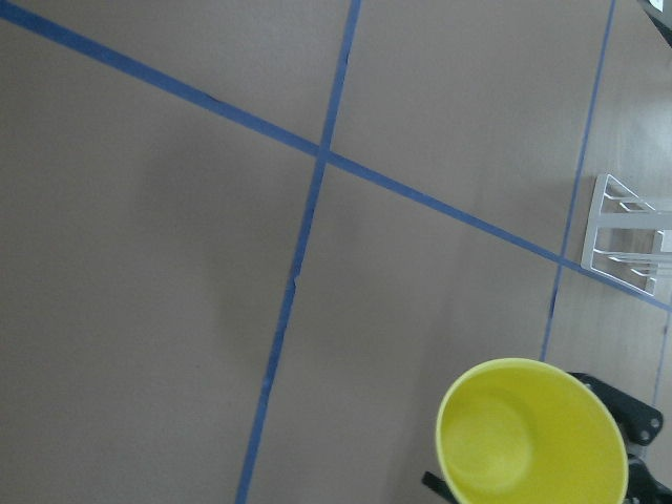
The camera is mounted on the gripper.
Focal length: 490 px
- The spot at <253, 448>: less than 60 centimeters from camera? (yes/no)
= yes
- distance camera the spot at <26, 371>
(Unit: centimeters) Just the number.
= 28.1
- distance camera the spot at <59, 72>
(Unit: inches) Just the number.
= 11.0
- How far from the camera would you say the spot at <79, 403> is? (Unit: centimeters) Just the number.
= 29.9
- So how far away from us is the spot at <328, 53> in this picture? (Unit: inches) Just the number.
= 15.2
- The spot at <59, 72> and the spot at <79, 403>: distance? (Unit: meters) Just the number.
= 0.197
